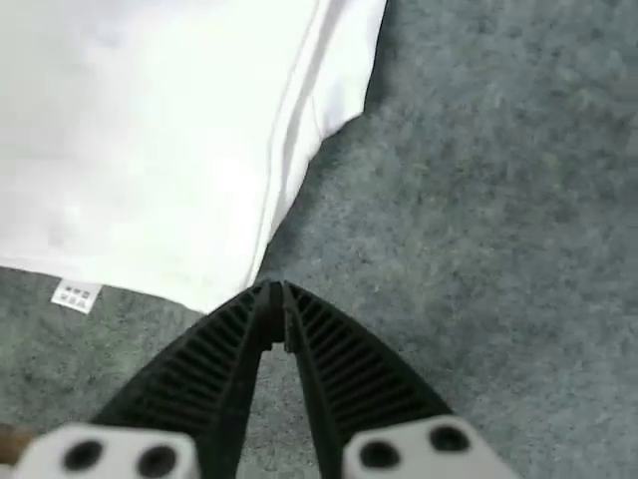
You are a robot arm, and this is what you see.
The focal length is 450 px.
The extra depth of the point at (x=170, y=349) over the point at (x=148, y=451) is 2.8 centimeters.
Along the camera's viewing axis, the tag at (x=76, y=294) is 18.7 centimeters out.
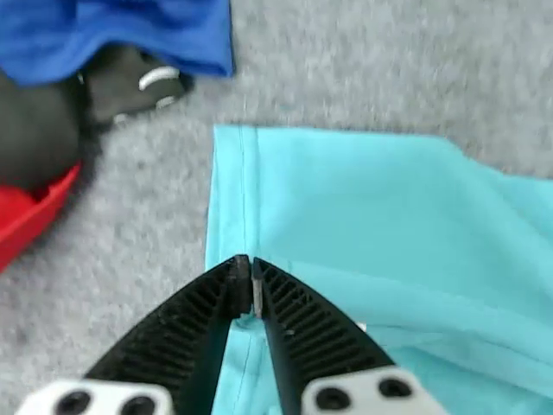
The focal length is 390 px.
Along the camera's viewing axis, the point at (x=166, y=88) is 17.4 centimeters out.
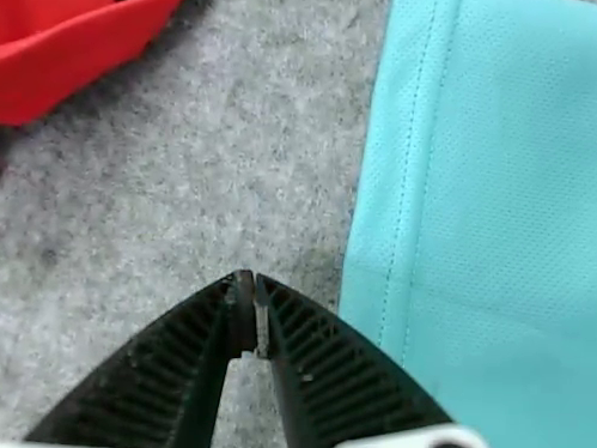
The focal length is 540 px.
Along the camera's viewing axis, the teal hem at (x=409, y=157) is 16.2 centimeters out.
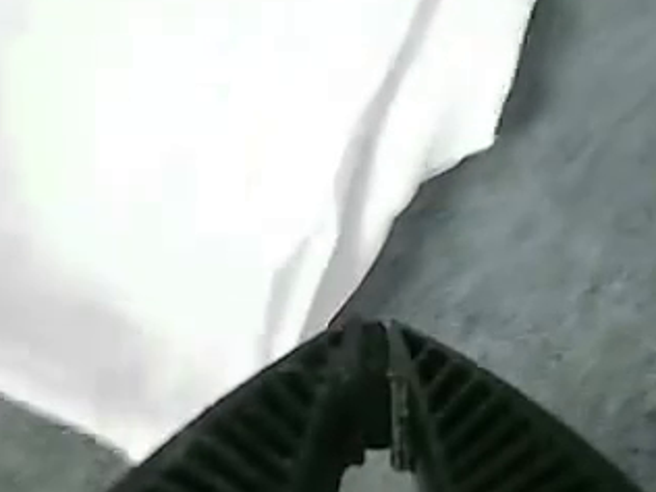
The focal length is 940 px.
Along the camera's viewing axis, the white shirt at (x=111, y=48) is 19.8 centimeters out.
